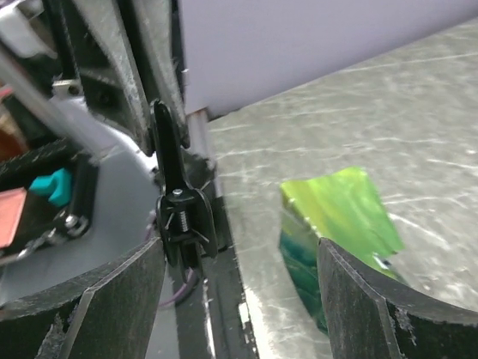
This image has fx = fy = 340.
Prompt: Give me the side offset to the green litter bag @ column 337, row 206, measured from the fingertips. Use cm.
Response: Right 10.0 cm.

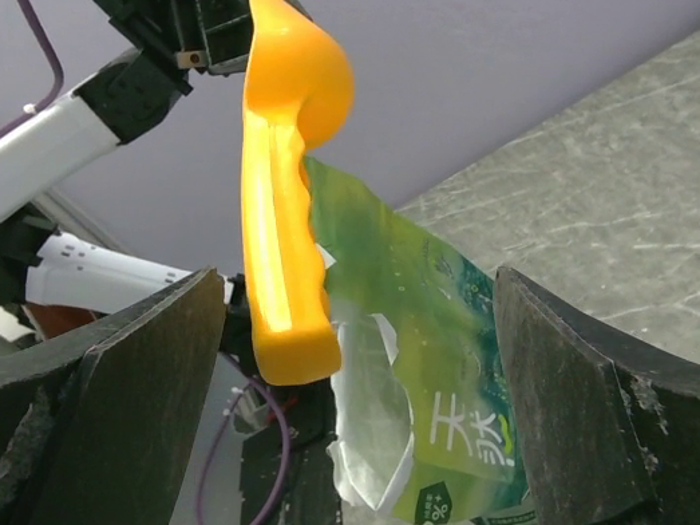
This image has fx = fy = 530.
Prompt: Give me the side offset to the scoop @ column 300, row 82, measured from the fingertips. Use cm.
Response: Left 2.6 cm.

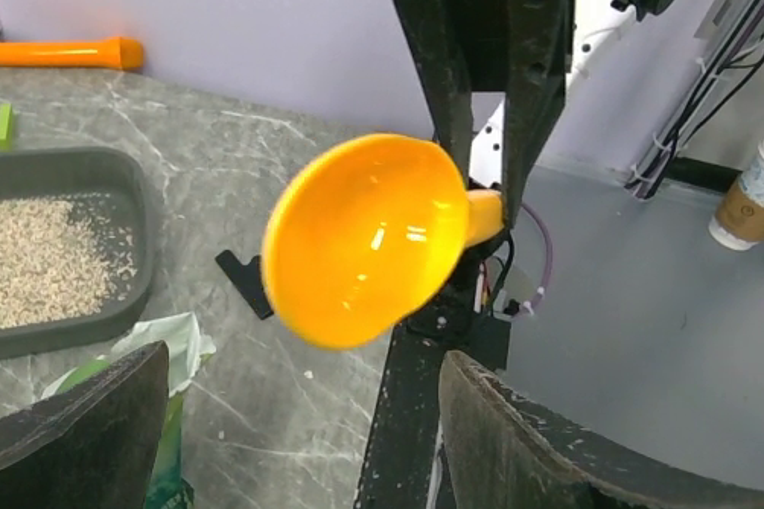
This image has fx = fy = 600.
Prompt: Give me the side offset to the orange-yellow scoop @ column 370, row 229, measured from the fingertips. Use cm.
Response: Right 1.9 cm.

